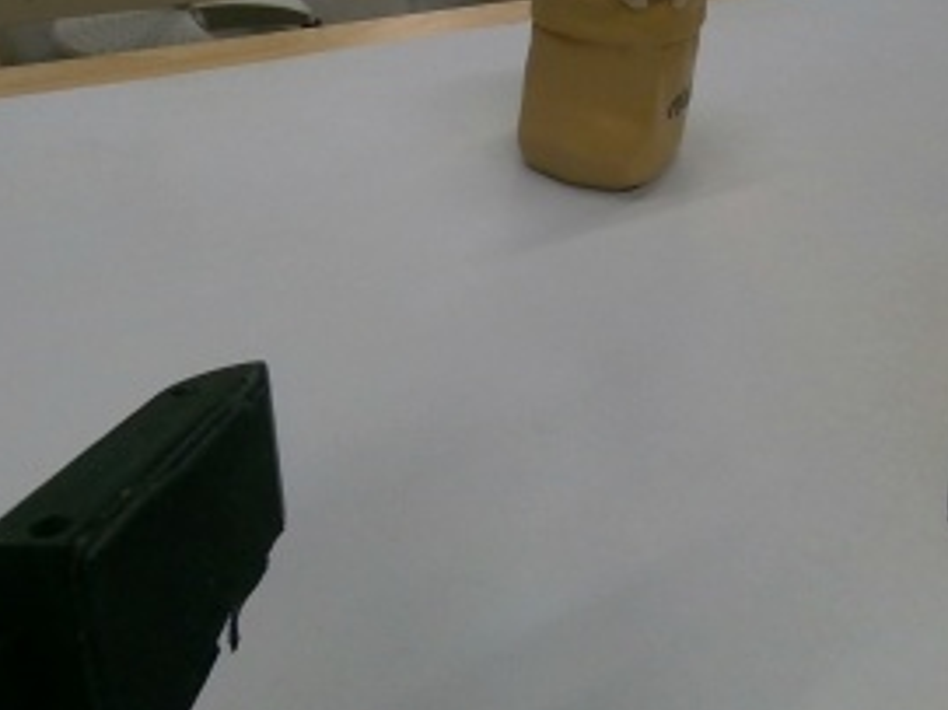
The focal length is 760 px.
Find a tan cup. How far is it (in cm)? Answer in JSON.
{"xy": [610, 64], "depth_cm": 28.3}
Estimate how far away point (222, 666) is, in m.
0.162
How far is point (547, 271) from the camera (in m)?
0.274
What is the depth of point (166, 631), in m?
0.069
